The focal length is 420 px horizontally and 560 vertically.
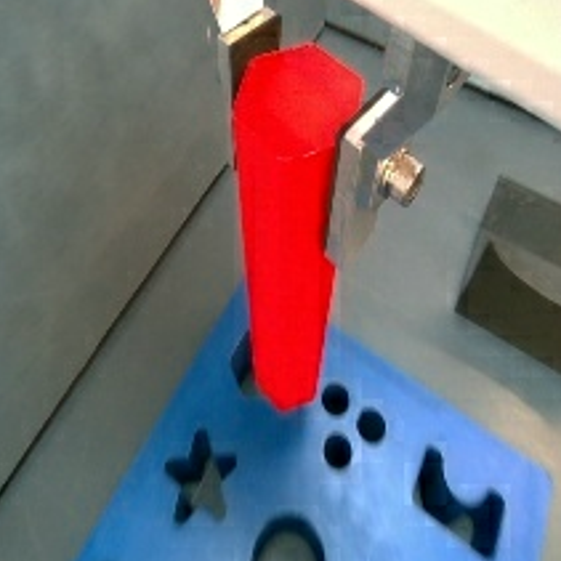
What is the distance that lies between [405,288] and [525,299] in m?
0.095

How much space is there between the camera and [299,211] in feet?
0.454

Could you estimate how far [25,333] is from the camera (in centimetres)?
30.9

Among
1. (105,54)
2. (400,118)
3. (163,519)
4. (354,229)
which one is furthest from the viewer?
(105,54)

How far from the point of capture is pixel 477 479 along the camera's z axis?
10.36 inches

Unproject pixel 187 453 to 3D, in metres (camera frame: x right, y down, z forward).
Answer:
(-0.060, 0.084, 0.268)

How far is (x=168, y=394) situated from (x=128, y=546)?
4.09 inches

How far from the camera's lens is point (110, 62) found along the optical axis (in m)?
0.351

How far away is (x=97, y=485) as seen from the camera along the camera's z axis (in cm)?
30.5

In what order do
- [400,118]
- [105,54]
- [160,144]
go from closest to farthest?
[400,118], [105,54], [160,144]

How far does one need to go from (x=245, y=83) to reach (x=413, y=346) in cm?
26.9

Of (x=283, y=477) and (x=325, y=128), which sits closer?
(x=325, y=128)

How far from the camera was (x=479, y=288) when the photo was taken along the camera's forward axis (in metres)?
0.341

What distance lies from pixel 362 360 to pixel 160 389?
0.535 ft

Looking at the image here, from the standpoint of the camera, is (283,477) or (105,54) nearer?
(283,477)

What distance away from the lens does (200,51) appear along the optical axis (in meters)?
0.416

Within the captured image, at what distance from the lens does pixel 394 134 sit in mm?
116

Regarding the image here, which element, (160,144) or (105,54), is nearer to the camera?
(105,54)

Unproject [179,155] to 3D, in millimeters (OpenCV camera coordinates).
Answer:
(-98, -91, 401)

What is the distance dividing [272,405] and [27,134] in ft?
0.782

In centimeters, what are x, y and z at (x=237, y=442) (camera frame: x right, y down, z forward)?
(-2.8, 7.9, 27.1)

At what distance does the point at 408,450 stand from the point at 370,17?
1.395ft

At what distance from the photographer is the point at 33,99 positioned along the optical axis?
0.309 metres
